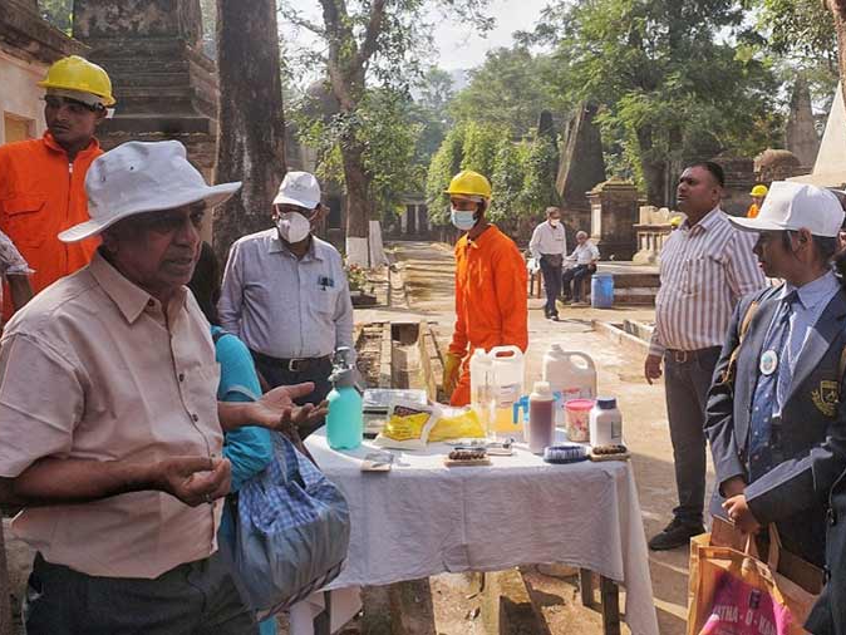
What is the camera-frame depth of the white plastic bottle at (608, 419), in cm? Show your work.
Edge pixels: (604, 396), (606, 448)
Real size across the view ≈ 21.5 cm
Apparent size = sqrt((606 - 604)^2 + (448 - 396)^2) = 52 px
Focal length ≈ 830 px
Distance = focal length * real size / apparent size = 830 * 21.5 / 52 = 343.2 cm
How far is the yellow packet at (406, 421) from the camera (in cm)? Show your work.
Edge pixels: (380, 435), (431, 410)
Real size across the view ≈ 24.1 cm
Apparent size = sqrt((431 - 380)^2 + (435 - 410)^2) = 57 px
Distance = focal length * real size / apparent size = 830 * 24.1 / 57 = 350.9 cm
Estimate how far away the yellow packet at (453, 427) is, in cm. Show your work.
Edge pixels: (428, 435), (484, 429)
Real size across the view ≈ 24.8 cm
Apparent size = sqrt((484 - 428)^2 + (435 - 429)^2) = 56 px
Distance = focal length * real size / apparent size = 830 * 24.8 / 56 = 367.6 cm
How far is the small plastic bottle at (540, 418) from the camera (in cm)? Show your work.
Edge pixels: (540, 381), (540, 455)
Real size across the view ≈ 30.8 cm
Apparent size = 455 - 381 = 74 px
Distance = focal length * real size / apparent size = 830 * 30.8 / 74 = 345.5 cm
